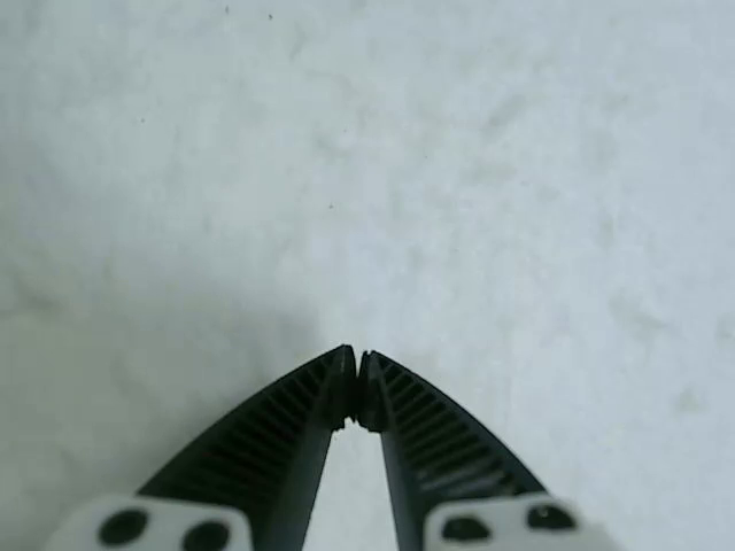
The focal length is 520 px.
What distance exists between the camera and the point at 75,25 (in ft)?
0.51

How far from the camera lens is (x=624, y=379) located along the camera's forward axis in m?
0.20

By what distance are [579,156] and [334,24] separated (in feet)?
0.34

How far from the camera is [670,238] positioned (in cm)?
21.1

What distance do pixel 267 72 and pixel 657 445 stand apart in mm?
196

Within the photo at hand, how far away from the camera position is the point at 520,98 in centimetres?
19.9

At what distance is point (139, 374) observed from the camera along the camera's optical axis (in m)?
0.15

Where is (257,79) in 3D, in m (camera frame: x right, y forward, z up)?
(-0.034, 0.172, 0.062)

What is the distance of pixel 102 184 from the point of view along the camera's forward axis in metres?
0.15

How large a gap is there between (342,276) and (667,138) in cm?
15.1

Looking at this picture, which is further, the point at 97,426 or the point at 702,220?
the point at 702,220

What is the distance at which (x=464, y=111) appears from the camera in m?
0.19

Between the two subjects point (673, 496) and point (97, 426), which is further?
point (673, 496)

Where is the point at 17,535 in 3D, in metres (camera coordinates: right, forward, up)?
(-0.087, 0.131, -0.068)

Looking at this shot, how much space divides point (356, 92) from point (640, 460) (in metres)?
0.17

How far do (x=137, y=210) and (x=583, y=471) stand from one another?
6.89 inches

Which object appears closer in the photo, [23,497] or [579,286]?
[23,497]

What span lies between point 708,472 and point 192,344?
0.655ft

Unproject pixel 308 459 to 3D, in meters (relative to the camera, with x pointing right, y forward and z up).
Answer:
(-0.010, 0.102, -0.038)

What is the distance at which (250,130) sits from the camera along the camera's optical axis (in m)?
0.17

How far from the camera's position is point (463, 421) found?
10.0cm
